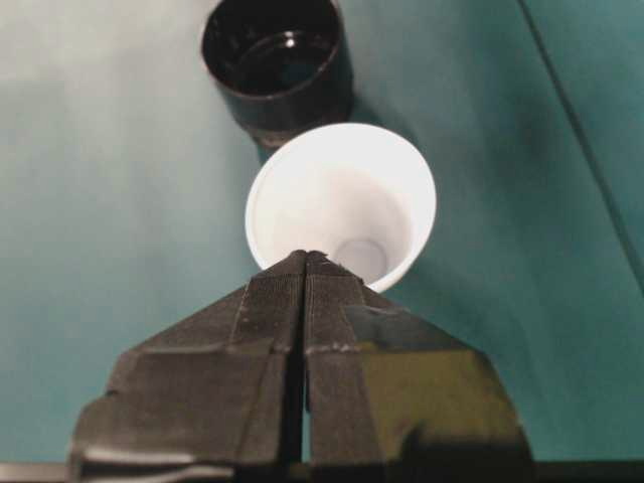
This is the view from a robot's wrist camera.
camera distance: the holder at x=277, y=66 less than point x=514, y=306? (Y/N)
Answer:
N
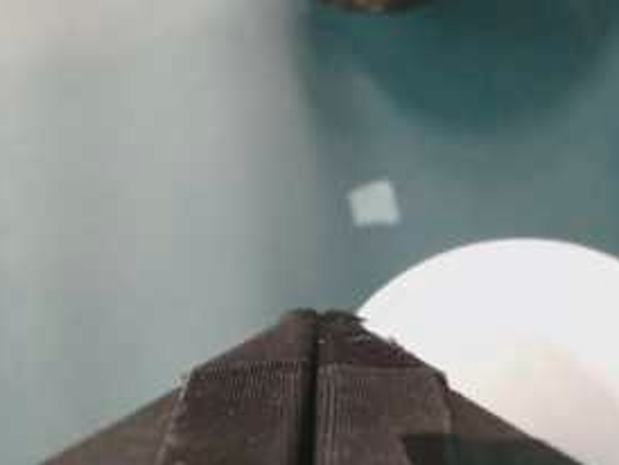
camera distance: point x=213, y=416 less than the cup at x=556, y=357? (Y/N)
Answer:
Y
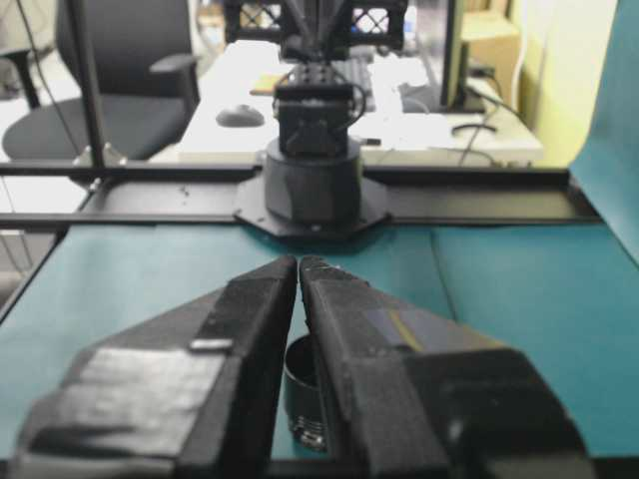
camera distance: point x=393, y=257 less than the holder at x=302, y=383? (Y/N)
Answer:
N
